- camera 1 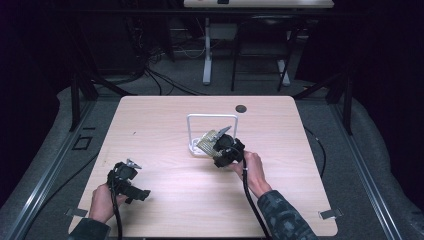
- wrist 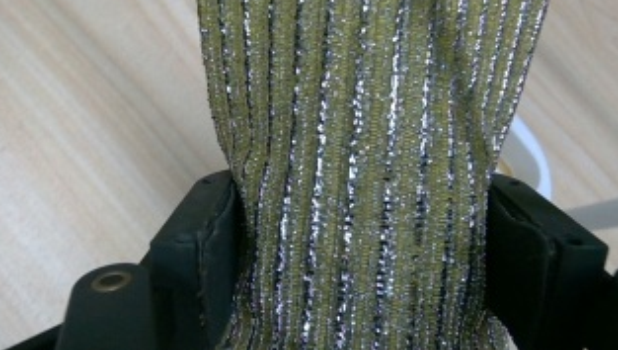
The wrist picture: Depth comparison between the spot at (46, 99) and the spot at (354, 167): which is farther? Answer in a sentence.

The spot at (46, 99) is deeper.

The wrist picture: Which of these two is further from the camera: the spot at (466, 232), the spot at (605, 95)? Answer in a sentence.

The spot at (605, 95) is further away.

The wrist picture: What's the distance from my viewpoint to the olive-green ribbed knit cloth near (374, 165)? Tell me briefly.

Estimated at 7.5 cm.

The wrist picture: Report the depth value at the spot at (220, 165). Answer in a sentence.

I'd say 17.0 cm.

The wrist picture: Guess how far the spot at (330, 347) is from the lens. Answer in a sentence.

It's 7.9 cm away.

